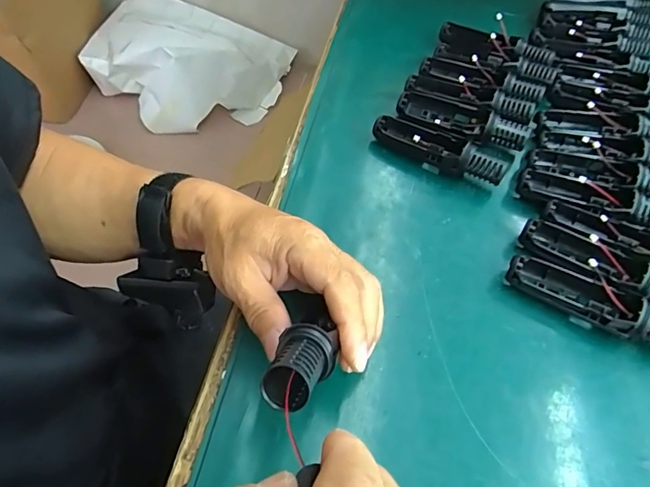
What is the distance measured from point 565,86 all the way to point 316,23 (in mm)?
1320

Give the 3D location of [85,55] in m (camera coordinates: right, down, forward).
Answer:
(-0.799, -0.627, 1.474)

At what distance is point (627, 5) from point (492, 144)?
0.288 meters

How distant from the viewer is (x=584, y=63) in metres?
0.479

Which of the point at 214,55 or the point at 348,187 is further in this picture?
the point at 214,55

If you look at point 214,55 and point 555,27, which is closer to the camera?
point 555,27

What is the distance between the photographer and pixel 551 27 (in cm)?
52.2

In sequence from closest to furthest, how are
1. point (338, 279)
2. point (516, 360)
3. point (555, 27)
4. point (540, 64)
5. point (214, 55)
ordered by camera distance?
1. point (338, 279)
2. point (516, 360)
3. point (540, 64)
4. point (555, 27)
5. point (214, 55)

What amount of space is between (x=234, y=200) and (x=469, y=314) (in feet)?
0.632

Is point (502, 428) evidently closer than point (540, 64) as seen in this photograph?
Yes

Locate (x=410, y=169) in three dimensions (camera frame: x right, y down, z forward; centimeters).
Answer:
(7.9, -6.9, 41.7)

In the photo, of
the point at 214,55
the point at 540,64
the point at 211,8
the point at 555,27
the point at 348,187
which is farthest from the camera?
the point at 211,8

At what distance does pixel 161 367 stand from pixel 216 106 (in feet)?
3.992

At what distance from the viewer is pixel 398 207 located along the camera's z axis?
0.391 metres

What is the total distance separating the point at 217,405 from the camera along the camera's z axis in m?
0.295

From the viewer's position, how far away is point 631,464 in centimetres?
28.7

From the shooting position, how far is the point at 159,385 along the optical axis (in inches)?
17.51

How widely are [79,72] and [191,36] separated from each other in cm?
42.1

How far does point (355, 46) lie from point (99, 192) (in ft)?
1.121

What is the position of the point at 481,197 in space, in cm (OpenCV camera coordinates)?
(14.1, -4.2, 40.9)

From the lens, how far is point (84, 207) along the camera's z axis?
1.098 ft

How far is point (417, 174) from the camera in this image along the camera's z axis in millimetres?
415

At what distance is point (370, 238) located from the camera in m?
0.371
